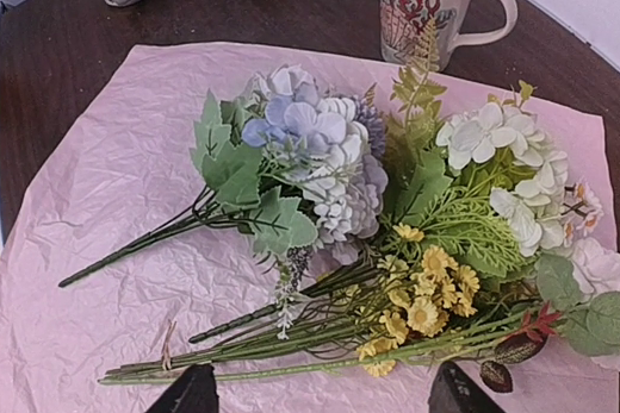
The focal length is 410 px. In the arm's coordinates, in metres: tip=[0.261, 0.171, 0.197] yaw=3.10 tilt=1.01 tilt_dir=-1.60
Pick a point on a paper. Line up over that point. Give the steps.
Paper: at (26, 396)
Going straight down, the gripper lands at: (325, 400)
Offset right in the image ~ -0.246 m
Offset up in the image ~ -0.027 m
Image right, in the arm's axes = (cos(yaw), sin(yaw)) = (cos(3.10), sin(3.10)) = (-0.999, 0.042)
Image up, in the arm's axes = (-sin(yaw), cos(yaw)) = (-0.042, -0.999)
Move = offset right * image right + offset up * image up = -0.246 * (-0.999, 0.042) + (-0.027) * (-0.042, -0.999) = (0.247, 0.017) m
Goal = tip + move = (0.261, 0.171) + (0.247, 0.017) = (0.508, 0.188) m
Distance to move = sqrt(0.247**2 + 0.017**2) = 0.248 m
Lined up before moving (within 0.02 m)? 0.248 >= 0.02, so no
